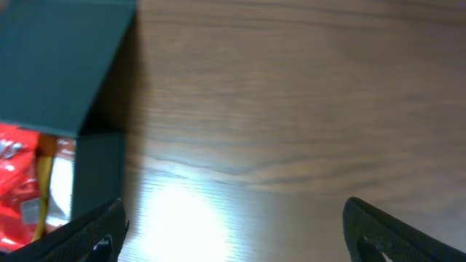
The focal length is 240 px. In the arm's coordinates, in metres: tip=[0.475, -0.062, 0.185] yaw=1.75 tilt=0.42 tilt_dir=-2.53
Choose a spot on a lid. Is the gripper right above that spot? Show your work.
Lid: pixel (62, 36)
Spot straight below the gripper: (261, 150)
Error right in the image ≈ -0.237 m
Error up in the image ≈ 0.137 m
Image right, in the arm's axes = (cos(yaw), sin(yaw)) = (cos(1.75), sin(1.75)) = (-0.178, 0.984)
Image up, in the arm's axes = (-sin(yaw), cos(yaw)) = (-0.984, -0.178)
Move = error right × image right + error up × image up = -0.237 × (-0.178, 0.984) + 0.137 × (-0.984, -0.178) = (-0.093, -0.258) m
New position = tip + move = (0.475, -0.062) + (-0.093, -0.258) = (0.382, -0.320) m
Distance to move = √((-0.093)² + (-0.258)²) = 0.274 m
Lined up (within 0.02 m)? 0.274 ≥ 0.02, so no
